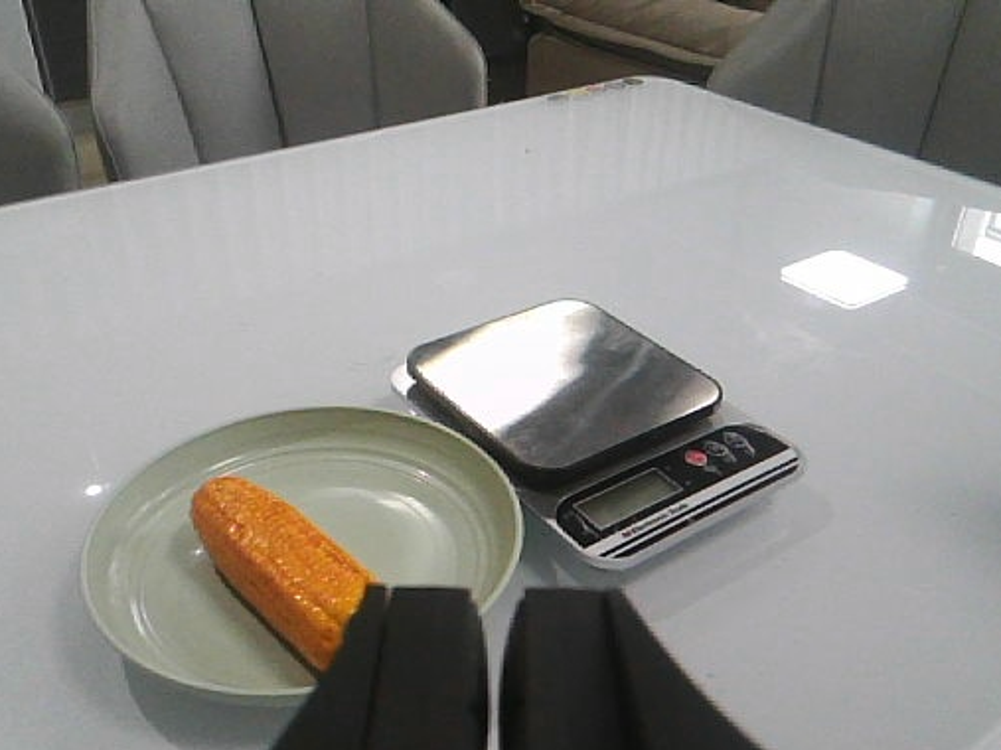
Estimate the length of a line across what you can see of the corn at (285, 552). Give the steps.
Physical span ≈ 4.4 cm
Opposite edges: (243, 600), (313, 523)
Span in the image = sqrt((313 - 243)^2 + (600 - 523)^2) = 104 px
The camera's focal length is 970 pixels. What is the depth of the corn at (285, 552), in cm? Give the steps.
Depth = focal length * physical span / span in the image = 970 * 4.4 / 104 = 41.0 cm
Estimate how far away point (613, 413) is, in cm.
50.8
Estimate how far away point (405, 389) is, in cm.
55.4
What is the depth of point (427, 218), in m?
0.815
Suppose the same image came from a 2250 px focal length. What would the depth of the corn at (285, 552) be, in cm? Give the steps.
Depth = focal length * physical span / span in the image = 2250 * 4.4 / 104 = 95.2 cm
